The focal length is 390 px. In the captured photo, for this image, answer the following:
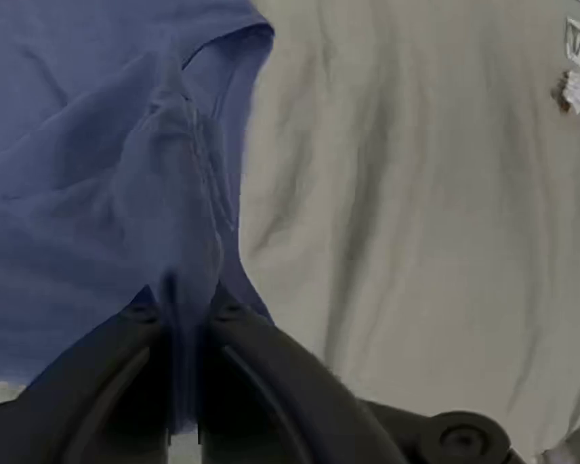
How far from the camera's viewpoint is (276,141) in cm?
21.6

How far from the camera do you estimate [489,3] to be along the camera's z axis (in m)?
0.26

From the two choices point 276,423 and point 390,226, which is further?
point 390,226

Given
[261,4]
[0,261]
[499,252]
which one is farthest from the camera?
[261,4]

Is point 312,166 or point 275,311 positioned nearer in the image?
point 275,311

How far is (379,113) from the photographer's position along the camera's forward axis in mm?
225

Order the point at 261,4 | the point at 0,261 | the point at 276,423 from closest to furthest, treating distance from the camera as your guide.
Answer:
the point at 276,423 < the point at 0,261 < the point at 261,4

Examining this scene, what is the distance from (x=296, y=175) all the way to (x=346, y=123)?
4.5cm

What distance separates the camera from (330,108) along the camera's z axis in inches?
8.80

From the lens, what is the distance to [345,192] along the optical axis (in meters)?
0.21

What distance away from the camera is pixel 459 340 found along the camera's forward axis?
196mm

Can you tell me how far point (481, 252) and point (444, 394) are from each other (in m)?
0.08

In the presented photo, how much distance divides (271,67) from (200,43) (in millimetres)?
48

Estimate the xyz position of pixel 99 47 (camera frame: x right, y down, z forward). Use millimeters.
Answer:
(-124, -120, 211)

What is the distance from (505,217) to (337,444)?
200 millimetres

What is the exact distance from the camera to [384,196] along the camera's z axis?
0.21 m

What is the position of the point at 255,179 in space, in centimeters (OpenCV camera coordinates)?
(-1.8, -2.8, 20.9)

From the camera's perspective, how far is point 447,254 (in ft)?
0.68

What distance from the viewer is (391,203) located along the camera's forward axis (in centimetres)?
21.1

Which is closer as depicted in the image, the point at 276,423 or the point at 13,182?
the point at 276,423

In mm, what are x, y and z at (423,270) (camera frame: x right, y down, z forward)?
(72, 23, 204)

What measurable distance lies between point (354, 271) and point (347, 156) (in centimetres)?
6.4
